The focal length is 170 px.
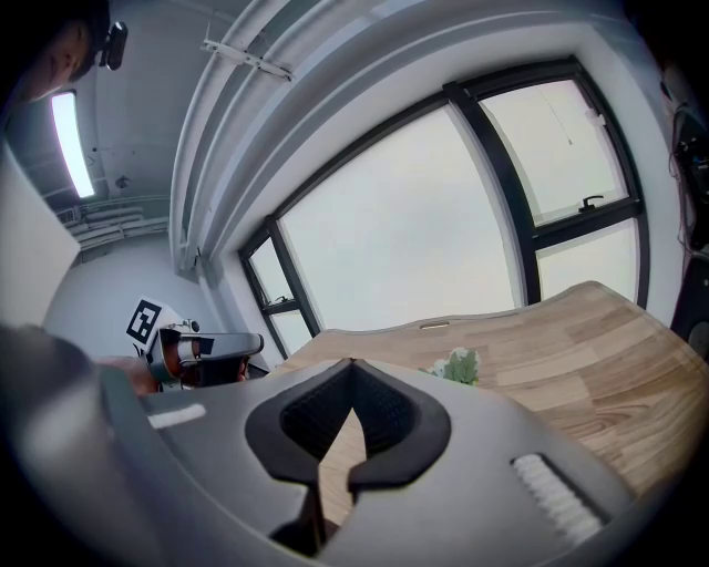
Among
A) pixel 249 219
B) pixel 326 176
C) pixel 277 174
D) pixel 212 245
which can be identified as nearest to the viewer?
pixel 277 174

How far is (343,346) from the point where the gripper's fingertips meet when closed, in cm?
69.2

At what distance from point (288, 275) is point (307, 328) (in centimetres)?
60.5

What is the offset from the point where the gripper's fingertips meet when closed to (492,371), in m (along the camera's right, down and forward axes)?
(0.333, 0.174, 0.199)

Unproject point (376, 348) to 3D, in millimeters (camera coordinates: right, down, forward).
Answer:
(77, 282, 632)

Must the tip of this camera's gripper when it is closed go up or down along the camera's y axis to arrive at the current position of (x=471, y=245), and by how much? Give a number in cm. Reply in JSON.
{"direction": "up", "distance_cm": 22.4}

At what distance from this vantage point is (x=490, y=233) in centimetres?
72.7

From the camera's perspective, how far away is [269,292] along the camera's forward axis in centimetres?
196.7

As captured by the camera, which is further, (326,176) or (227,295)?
(227,295)

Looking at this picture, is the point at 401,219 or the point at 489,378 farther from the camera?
the point at 401,219

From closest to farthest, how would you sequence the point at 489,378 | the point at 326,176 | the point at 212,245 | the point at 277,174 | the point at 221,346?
the point at 221,346 → the point at 489,378 → the point at 277,174 → the point at 326,176 → the point at 212,245

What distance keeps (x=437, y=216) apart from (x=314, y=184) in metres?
0.889

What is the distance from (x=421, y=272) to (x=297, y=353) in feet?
2.775

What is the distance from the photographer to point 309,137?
70.7cm

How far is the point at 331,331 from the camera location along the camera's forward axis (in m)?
0.975

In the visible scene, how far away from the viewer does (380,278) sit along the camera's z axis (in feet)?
3.716

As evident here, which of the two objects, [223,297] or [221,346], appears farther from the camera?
[223,297]

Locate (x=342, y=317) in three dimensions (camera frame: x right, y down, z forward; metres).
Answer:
(-0.118, 0.346, 1.414)

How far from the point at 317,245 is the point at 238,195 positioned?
2.737 feet

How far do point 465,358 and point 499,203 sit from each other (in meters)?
0.815

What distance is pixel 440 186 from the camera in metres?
0.791

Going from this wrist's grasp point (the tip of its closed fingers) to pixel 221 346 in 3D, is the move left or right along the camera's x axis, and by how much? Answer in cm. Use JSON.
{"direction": "left", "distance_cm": 15.7}

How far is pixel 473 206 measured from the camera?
73.4 centimetres

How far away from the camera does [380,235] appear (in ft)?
3.432

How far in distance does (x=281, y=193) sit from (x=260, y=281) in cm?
128.1

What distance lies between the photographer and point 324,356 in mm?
708

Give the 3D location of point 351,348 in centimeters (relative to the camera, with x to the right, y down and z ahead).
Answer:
(-2.2, 31.3, 70.2)
